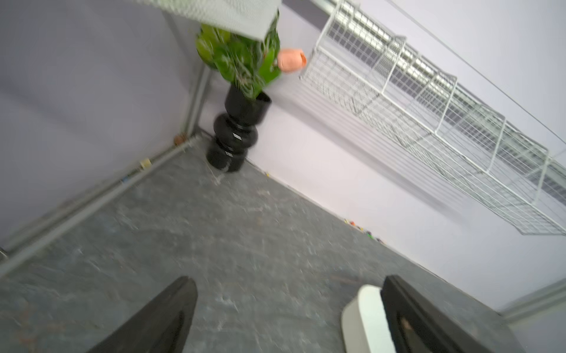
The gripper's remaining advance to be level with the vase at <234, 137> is 35.0 centimetres.
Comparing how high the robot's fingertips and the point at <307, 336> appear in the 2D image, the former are higher.
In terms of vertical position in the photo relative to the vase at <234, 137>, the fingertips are further down.
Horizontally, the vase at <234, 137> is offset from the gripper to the left.
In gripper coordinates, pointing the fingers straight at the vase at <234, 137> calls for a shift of 10.7 centimetres to the left and 3.8 centimetres down.
